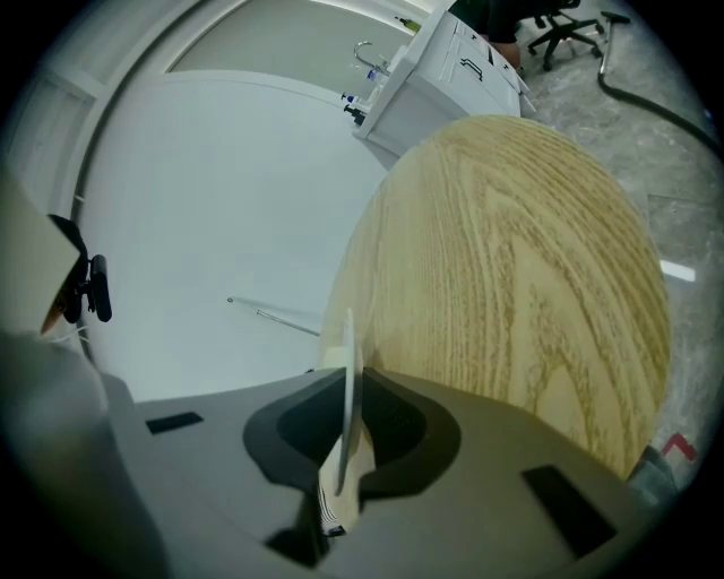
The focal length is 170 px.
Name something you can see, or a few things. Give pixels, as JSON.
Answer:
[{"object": "table", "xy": [531, 260]}, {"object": "white cabinet", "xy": [454, 68]}, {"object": "plate", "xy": [347, 362]}]

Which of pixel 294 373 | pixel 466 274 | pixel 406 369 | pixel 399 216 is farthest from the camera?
pixel 294 373

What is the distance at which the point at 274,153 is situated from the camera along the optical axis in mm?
643

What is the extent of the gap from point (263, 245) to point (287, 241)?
0.123m

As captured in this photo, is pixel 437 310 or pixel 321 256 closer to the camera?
pixel 437 310

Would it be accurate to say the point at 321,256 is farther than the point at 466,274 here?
Yes

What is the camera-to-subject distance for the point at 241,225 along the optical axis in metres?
0.689

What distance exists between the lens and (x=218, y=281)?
2.340 ft

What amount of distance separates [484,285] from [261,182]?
3.057 feet

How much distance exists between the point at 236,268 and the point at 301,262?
0.326 metres

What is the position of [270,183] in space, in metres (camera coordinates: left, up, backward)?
(0.426, 0.484, -0.680)

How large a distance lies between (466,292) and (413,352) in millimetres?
60

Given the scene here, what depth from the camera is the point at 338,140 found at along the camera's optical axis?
70.8 cm

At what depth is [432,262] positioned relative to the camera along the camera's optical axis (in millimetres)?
131

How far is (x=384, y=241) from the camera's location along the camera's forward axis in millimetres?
242

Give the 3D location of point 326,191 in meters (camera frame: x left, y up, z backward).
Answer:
(0.171, 0.462, -0.763)

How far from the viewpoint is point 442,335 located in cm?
10.3

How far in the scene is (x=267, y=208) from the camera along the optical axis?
706 mm
